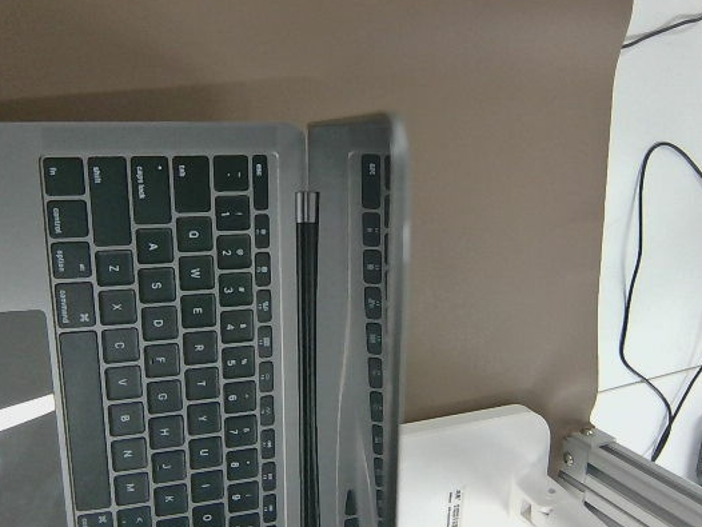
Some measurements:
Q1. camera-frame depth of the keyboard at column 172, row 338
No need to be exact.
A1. ~32 centimeters.

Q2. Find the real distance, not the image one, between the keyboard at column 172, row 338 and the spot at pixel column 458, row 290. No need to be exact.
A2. ~19 centimeters.

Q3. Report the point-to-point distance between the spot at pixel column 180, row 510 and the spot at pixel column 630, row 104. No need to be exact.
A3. ~54 centimeters.

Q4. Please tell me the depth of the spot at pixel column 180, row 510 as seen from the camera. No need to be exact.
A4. ~34 centimeters.

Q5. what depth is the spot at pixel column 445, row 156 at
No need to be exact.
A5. ~39 centimeters.

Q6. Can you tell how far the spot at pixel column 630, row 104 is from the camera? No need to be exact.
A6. ~61 centimeters.

